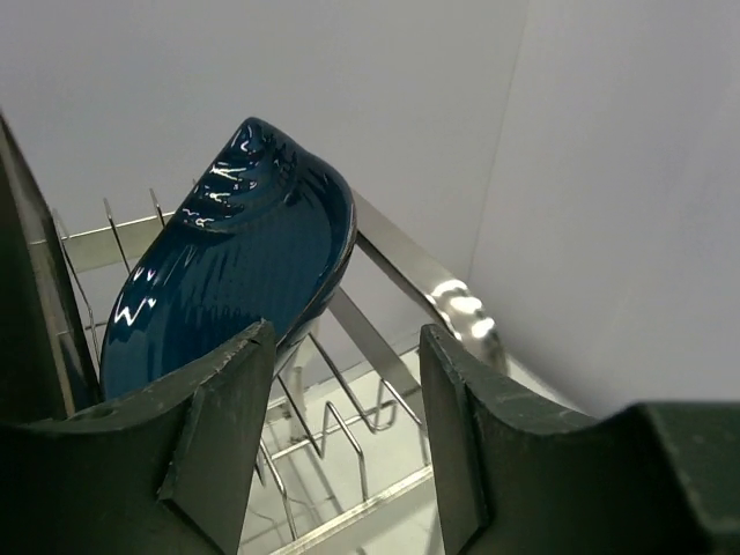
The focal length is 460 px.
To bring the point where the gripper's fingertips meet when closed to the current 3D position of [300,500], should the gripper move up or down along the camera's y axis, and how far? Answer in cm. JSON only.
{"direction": "down", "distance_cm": 24.0}

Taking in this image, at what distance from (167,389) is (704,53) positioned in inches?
21.41

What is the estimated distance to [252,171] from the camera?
0.280 metres

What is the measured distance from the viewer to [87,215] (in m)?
0.401

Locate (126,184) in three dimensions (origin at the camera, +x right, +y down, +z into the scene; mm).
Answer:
(-209, -87, 402)

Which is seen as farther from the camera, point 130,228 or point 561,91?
point 561,91

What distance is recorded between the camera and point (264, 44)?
409mm

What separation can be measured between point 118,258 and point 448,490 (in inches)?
10.53

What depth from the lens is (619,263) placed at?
21.84 inches

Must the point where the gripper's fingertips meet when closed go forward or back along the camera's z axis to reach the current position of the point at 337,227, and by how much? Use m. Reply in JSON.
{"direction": "forward", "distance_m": 0.064}

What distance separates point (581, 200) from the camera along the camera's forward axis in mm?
571

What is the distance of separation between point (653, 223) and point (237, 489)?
54.9cm

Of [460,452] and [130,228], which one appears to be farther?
[130,228]

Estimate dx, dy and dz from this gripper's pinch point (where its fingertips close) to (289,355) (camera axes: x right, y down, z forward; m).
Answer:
(-0.027, 0.017, 0.057)

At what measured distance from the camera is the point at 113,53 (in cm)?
35.3

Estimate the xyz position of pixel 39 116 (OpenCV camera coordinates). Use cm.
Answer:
(-24.9, -12.9, 34.8)

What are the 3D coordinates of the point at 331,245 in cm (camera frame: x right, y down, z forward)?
(-1.4, -1.7, 21.1)

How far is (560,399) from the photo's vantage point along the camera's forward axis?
662 mm

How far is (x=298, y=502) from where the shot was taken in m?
0.527

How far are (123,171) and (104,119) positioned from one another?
0.045 metres

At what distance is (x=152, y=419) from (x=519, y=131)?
25.11 inches

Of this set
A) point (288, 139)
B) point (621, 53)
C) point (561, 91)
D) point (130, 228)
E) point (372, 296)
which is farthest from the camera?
point (372, 296)

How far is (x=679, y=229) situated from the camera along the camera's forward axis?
48.7 cm

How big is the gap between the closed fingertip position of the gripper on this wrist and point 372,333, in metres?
0.094

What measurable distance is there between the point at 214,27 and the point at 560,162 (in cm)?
43.2

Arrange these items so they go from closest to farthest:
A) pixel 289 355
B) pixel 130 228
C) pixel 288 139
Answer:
pixel 289 355, pixel 288 139, pixel 130 228

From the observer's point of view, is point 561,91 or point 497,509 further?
point 561,91
